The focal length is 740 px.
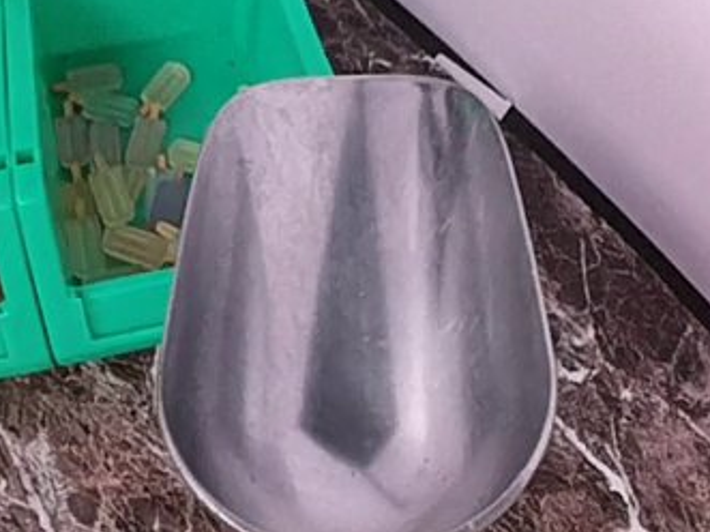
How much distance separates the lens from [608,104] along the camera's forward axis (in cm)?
43.8

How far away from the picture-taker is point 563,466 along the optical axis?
0.382 meters

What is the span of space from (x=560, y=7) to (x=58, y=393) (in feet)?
1.162

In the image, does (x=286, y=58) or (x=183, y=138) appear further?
(x=183, y=138)

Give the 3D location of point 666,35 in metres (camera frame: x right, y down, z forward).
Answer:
(0.178, -0.130, 0.380)

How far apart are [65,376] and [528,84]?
337 mm

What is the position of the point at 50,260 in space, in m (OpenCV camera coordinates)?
(-0.104, -0.001, 0.236)

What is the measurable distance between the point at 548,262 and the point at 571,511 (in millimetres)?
147

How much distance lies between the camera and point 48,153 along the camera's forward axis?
0.842 ft

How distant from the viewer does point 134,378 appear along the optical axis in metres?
0.335

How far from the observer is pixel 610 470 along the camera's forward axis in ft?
1.278

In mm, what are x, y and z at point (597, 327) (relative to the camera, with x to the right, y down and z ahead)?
(145, 37, 423)

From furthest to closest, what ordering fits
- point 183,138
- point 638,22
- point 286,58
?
point 638,22 > point 183,138 > point 286,58

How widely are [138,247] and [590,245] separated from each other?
280mm

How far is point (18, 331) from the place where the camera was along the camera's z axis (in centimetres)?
24.2

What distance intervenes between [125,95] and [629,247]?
1.053 feet

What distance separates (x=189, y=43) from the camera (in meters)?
0.347

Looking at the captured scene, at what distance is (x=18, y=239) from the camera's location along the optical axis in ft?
0.751

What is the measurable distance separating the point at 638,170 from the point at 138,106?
0.312 metres

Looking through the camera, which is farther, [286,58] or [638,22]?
[638,22]

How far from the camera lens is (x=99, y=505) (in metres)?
0.308

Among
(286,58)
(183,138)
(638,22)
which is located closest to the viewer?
(286,58)
